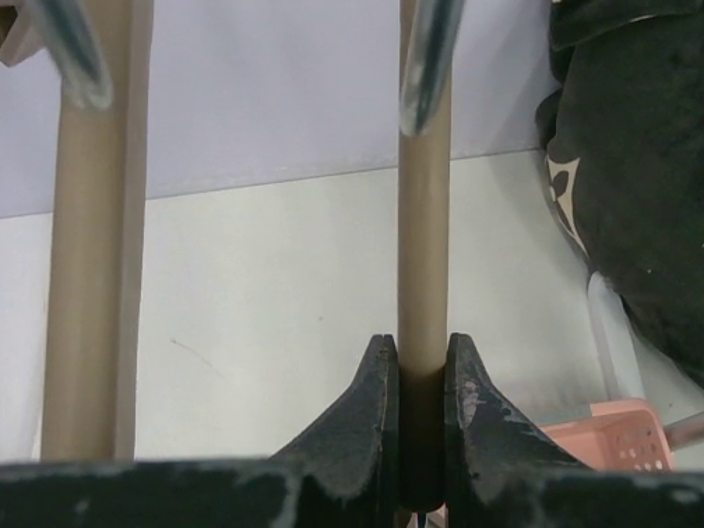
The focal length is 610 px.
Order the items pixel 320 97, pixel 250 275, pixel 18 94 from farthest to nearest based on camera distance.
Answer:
pixel 250 275 > pixel 320 97 > pixel 18 94

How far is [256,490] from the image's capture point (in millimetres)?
36

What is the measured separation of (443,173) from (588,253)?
534mm

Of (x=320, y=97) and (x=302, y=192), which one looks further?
(x=302, y=192)

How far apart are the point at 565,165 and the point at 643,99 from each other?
0.119 m

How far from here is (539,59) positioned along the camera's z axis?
0.566 m

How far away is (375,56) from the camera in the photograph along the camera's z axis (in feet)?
1.688

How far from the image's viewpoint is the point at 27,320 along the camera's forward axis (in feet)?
1.805

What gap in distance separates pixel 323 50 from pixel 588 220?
0.294m

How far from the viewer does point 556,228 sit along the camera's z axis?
2.204 ft

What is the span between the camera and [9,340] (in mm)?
542

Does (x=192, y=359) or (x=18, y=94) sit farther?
(x=192, y=359)

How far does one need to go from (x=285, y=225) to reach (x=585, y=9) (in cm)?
34.2

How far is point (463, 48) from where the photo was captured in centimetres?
52.9

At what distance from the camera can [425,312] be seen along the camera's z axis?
4.62 inches

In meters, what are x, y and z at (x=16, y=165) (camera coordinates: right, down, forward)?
(-0.271, -0.080, 0.534)

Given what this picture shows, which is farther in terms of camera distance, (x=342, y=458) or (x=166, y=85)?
(x=166, y=85)

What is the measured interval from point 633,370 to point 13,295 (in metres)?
0.587

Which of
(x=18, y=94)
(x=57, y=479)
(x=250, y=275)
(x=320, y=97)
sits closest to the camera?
(x=57, y=479)

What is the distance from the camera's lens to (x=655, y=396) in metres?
0.601

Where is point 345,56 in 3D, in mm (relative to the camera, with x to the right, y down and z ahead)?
(-3, -172, 507)

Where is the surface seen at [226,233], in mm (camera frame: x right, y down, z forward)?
(-119, -29, 611)

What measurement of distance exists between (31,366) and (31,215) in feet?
0.471
